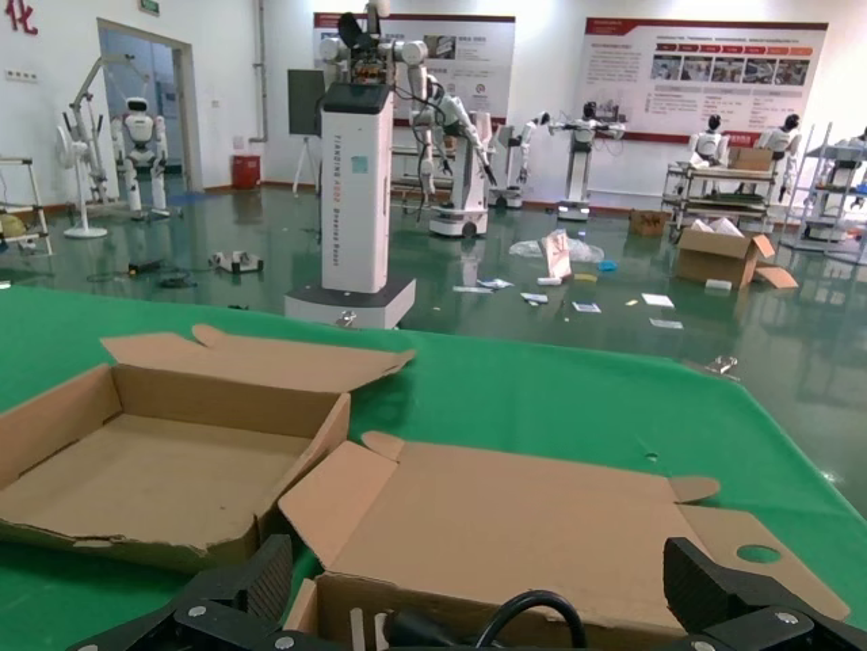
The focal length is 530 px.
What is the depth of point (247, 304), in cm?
334.1
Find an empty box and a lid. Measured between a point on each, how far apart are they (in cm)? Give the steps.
Empty box: at (149, 468), depth ~ 44.8 cm
Lid: at (542, 509), depth ~ 39.3 cm
Offset across the image ~ 32.3 cm
Depth offset = 44.8 - 39.3 = 5.5 cm
Straight-line distance = sqrt(offset across the image**2 + depth offset**2) = sqrt(32.3**2 + 5.5**2) = 32.8 cm
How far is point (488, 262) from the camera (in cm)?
464.5
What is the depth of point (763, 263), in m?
4.966
